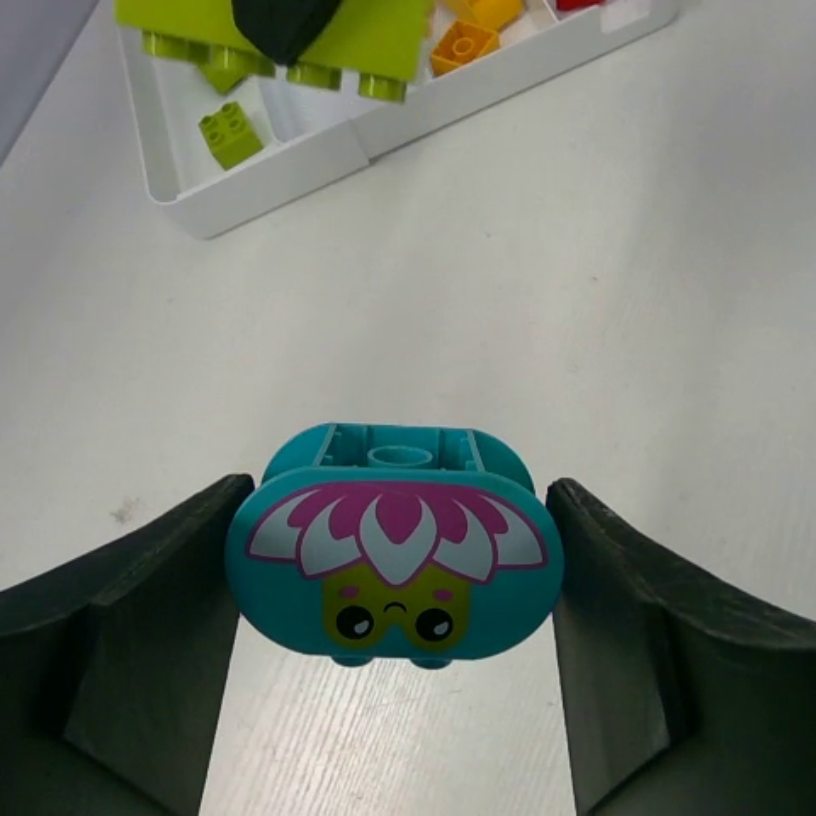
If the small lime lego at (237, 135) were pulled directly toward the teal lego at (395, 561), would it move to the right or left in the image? right
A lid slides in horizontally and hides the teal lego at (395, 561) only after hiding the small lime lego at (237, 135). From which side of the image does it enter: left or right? left
